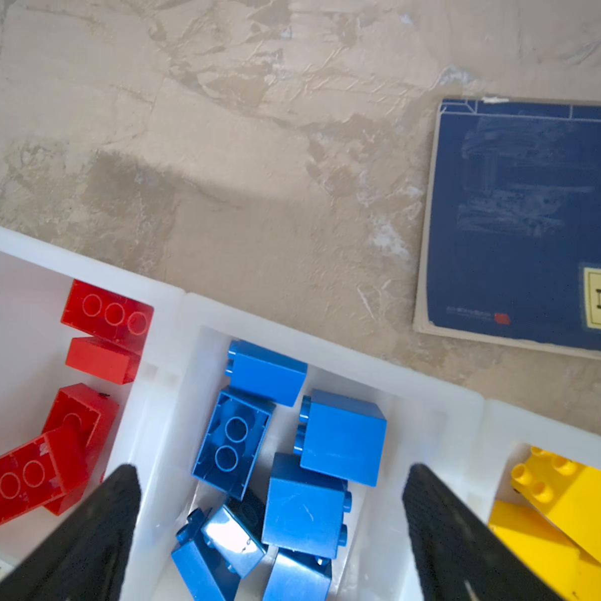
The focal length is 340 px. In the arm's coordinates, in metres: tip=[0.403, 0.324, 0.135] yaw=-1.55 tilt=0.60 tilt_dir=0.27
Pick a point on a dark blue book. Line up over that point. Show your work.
Dark blue book: at (593, 229)
Where the gripper would land: (295, 417)
Gap right in the image ≈ 0.159 m
Gap up in the image ≈ 0.091 m
Image right, in the arm's axes = (cos(yaw), sin(yaw)) = (cos(-1.55), sin(-1.55)) = (0.021, -1.000)
Image up, in the arm's axes = (-sin(yaw), cos(yaw)) = (1.000, 0.021)
Move = gap right · image right + gap up · image up = 0.159 · (0.021, -1.000) + 0.091 · (1.000, 0.021) = (0.094, -0.157) m
New position = tip + move = (0.403, 0.324) + (0.094, -0.157) = (0.497, 0.167) m
Distance to move = √(0.094² + (-0.157)²) = 0.183 m
Lined up already (within 0.02 m)? 0.183 ≥ 0.02, so no
